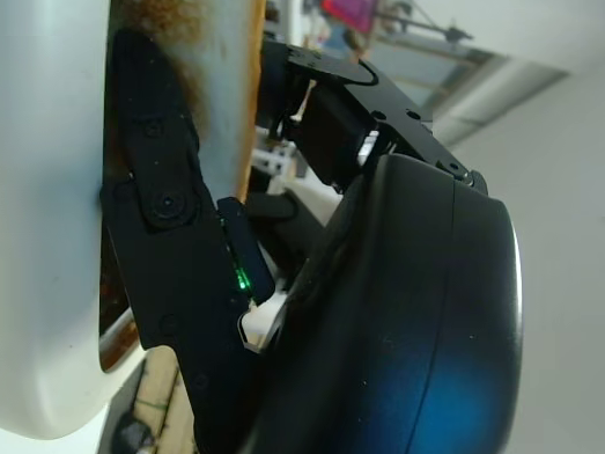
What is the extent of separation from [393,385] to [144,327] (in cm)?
4.9

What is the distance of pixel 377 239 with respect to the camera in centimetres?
6.4

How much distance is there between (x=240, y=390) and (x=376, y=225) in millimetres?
41

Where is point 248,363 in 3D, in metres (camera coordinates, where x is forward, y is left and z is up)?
(0.068, 0.011, -0.027)

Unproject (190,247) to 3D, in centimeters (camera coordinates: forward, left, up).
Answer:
(7.3, 2.4, -0.4)

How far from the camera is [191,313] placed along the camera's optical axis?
0.070 m

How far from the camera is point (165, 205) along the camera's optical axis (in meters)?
0.074

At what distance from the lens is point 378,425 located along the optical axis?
0.052m

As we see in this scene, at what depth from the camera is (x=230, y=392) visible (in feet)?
0.217

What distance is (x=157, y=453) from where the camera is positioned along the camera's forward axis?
263.1cm

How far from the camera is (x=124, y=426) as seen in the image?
250.9cm

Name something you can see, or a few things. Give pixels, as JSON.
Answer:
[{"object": "toast", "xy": [191, 30]}]

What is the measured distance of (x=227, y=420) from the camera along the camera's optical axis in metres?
0.065

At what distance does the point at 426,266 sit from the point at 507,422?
27mm
